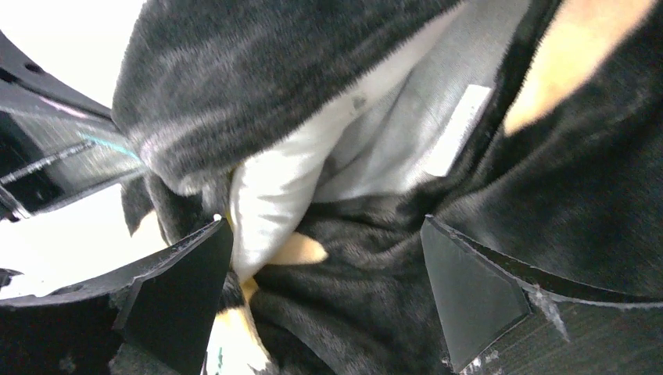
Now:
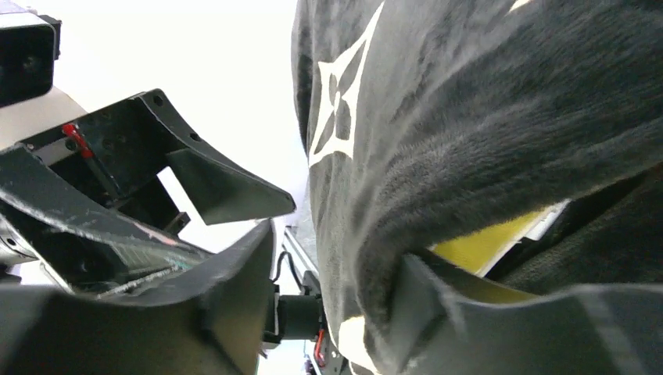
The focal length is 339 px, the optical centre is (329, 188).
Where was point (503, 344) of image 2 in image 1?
on the gripper
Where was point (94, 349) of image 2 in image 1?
on the gripper
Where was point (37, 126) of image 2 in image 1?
out of view
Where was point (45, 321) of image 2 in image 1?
on the gripper
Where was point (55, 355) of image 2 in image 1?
on the gripper
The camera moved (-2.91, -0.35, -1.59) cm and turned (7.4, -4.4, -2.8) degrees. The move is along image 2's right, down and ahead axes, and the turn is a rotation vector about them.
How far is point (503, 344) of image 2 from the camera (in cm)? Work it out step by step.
In image 1: it moves with the camera, so can't triangulate
Depth ≈ 3.4 cm
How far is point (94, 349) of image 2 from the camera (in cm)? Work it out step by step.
In image 1: it moves with the camera, so can't triangulate
Depth ≈ 3.1 cm
